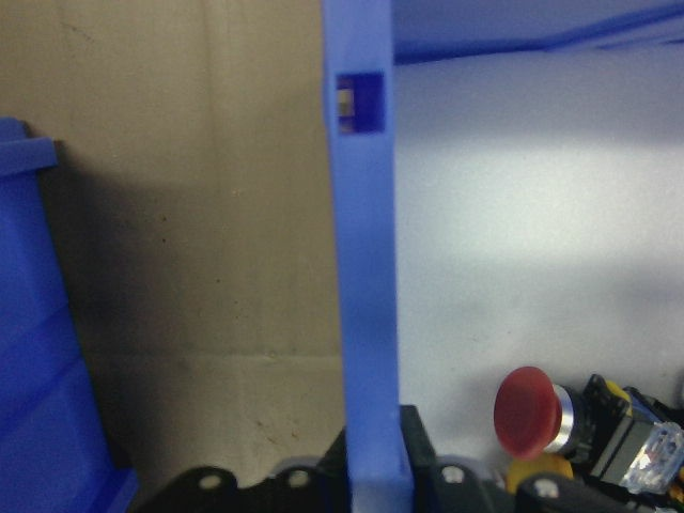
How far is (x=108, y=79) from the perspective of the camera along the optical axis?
0.786 ft

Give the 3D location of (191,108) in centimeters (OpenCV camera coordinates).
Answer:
(-7.6, -7.3, 24.4)

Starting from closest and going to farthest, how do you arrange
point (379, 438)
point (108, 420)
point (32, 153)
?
1. point (379, 438)
2. point (32, 153)
3. point (108, 420)

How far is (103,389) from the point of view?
11.37 inches

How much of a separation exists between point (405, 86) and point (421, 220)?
6.6 centimetres

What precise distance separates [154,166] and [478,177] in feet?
0.538

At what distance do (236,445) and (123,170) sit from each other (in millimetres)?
174

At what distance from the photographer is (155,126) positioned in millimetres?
246

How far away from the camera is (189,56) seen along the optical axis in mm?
236

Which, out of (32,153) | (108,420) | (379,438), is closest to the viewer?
(379,438)

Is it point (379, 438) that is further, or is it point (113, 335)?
point (113, 335)

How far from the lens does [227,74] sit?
0.782 ft

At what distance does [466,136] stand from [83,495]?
0.273 meters

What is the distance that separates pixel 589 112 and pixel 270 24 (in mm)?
157

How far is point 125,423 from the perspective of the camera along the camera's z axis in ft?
0.974

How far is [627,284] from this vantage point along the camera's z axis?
0.264 metres

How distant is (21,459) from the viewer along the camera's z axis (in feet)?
0.717

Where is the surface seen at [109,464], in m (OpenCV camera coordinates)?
(-0.142, 0.125, 0.295)

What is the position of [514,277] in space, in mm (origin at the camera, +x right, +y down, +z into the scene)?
(90, 11, 263)

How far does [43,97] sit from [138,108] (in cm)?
4.7

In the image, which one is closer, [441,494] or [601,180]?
[441,494]

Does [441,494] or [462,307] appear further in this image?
[462,307]

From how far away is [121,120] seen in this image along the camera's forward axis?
0.805 ft
